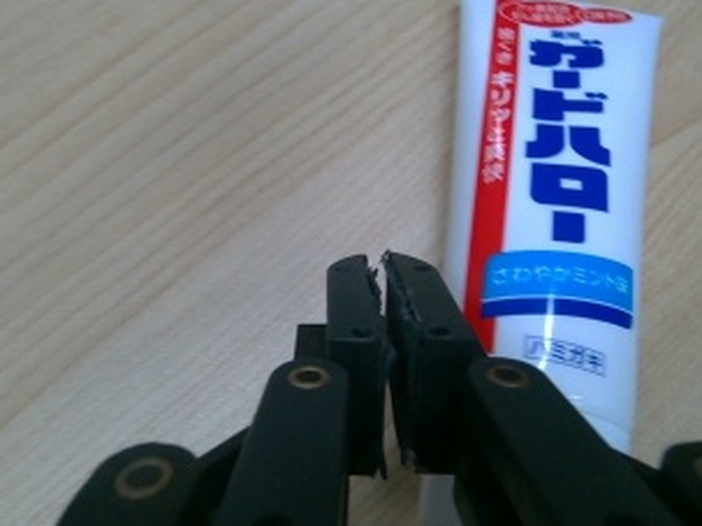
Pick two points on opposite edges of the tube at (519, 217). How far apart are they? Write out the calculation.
Actual size ≈ 4.4 cm
Endpoints: (451, 213), (641, 226)
Apparent size = sqrt((641 - 451)^2 + (226 - 213)^2) = 190 px
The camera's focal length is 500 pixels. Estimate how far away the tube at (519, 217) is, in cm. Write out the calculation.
Distance from the camera = focal length * actual size / apparent size = 500 * 4.4 / 190 = 11.6 cm
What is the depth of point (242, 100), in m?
0.159
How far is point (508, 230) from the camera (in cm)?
11.8
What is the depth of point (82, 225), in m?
0.149
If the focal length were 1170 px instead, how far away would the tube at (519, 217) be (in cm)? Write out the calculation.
Distance from the camera = focal length * actual size / apparent size = 1170 * 4.4 / 190 = 27.1 cm
